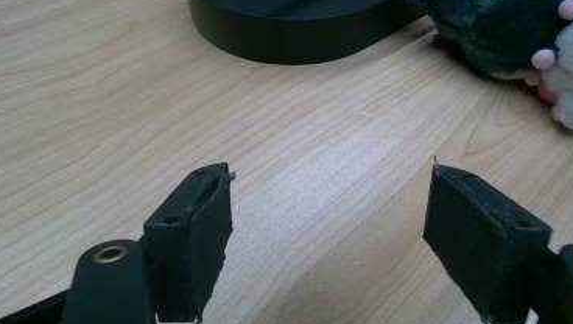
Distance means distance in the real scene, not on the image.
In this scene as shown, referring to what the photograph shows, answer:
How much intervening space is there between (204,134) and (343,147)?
7.3cm

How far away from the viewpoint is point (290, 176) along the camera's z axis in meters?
0.163

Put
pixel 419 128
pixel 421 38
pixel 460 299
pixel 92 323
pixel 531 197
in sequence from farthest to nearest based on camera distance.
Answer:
pixel 421 38 > pixel 419 128 > pixel 531 197 > pixel 460 299 > pixel 92 323

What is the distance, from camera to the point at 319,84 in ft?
0.662

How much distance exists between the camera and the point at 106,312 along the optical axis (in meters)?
0.053

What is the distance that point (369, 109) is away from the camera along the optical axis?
189 mm

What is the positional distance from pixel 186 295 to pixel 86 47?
0.217 meters

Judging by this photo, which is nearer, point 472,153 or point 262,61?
point 472,153

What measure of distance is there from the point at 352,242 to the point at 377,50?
0.137m

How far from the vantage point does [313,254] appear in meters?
0.139

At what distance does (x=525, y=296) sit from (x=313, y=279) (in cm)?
7.8

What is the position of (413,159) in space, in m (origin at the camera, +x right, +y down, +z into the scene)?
(0.064, -0.001, 0.167)

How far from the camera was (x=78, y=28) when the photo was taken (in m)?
0.240

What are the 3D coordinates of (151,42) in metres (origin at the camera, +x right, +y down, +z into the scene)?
(-0.090, -0.079, 0.229)

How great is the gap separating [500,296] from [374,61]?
0.174 m

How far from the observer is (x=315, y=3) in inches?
9.93

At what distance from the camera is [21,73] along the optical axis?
0.211 meters

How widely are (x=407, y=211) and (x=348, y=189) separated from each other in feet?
0.093

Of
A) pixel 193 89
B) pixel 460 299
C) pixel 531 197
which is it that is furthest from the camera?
pixel 193 89

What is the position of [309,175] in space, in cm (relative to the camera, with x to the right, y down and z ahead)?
(1.1, 0.6, 16.3)

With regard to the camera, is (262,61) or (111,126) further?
(262,61)

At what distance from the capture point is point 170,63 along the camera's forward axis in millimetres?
216
